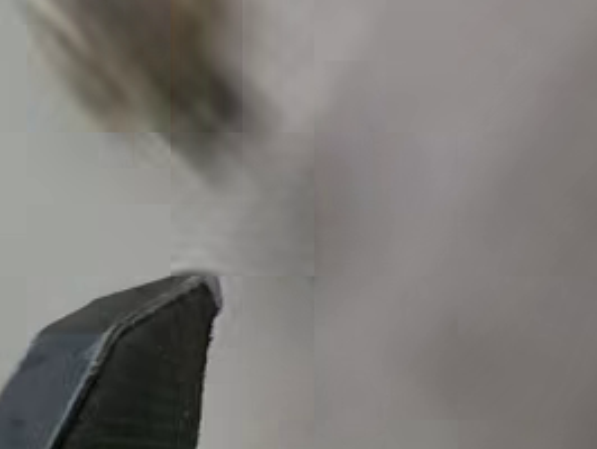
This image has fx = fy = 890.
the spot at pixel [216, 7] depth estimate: 128 mm
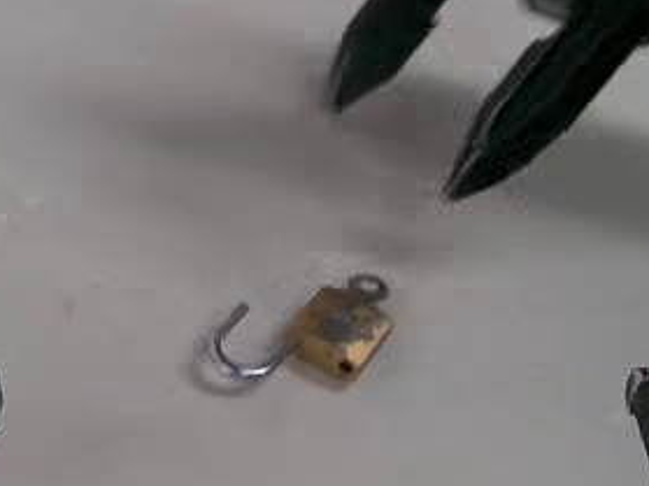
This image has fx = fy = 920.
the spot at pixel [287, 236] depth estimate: 276 mm
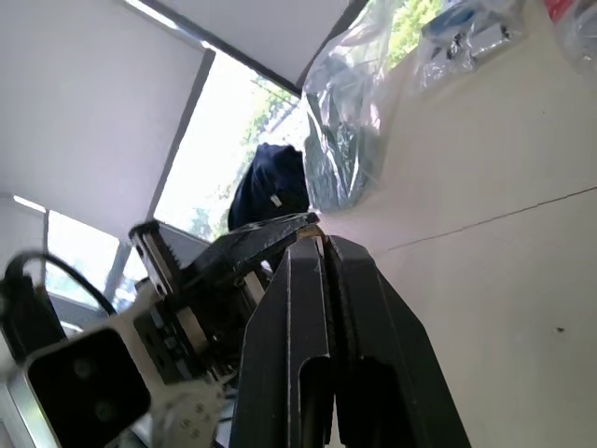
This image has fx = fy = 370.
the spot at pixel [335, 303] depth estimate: 74 mm
